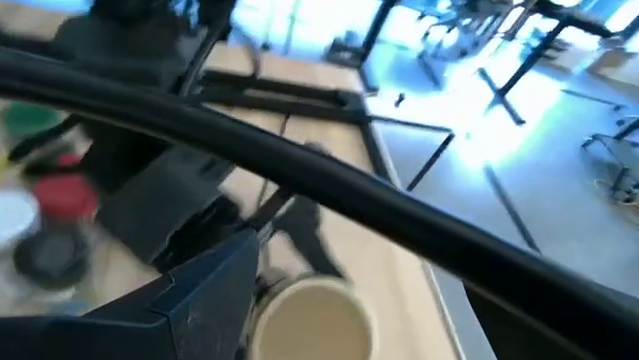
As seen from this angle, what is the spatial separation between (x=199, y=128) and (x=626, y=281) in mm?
2671

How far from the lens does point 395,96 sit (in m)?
2.49

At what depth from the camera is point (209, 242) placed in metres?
0.18

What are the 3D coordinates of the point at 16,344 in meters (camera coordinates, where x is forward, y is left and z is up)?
(0.035, 0.031, -0.017)

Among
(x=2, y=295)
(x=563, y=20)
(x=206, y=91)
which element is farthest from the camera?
(x=563, y=20)

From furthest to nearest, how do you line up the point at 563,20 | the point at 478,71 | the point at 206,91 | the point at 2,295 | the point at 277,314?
the point at 478,71 → the point at 563,20 → the point at 206,91 → the point at 2,295 → the point at 277,314

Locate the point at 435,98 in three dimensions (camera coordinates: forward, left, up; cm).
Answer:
(264.4, -88.7, 62.6)

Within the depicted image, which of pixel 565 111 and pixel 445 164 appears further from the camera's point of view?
pixel 565 111

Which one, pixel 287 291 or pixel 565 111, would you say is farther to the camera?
pixel 565 111

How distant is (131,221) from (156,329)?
104 millimetres

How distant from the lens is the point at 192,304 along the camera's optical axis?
65 mm

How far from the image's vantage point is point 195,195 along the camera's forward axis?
0.15 metres

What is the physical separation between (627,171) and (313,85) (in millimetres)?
2923

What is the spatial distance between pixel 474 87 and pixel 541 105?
787 millimetres

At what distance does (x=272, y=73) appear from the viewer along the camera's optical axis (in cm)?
66.3

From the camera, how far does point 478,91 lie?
116.52 inches

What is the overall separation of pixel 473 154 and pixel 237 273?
2.44 meters

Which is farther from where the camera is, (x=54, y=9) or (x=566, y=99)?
(x=566, y=99)

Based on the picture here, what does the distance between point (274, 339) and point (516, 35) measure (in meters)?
3.85

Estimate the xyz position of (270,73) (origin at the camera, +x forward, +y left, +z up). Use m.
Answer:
(0.660, 0.093, 0.201)

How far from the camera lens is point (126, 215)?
14.3cm

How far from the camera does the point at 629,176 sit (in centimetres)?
248.6

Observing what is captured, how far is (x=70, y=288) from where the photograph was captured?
258 millimetres
